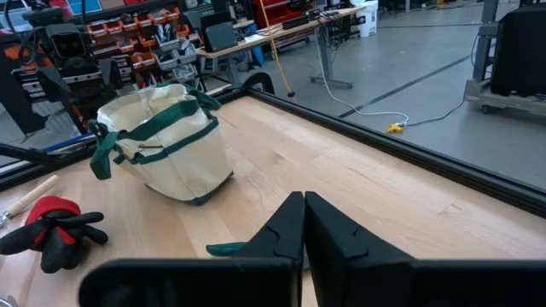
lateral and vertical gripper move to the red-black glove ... 29.4 cm left, 15.9 cm down.
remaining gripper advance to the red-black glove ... 18.9 cm.
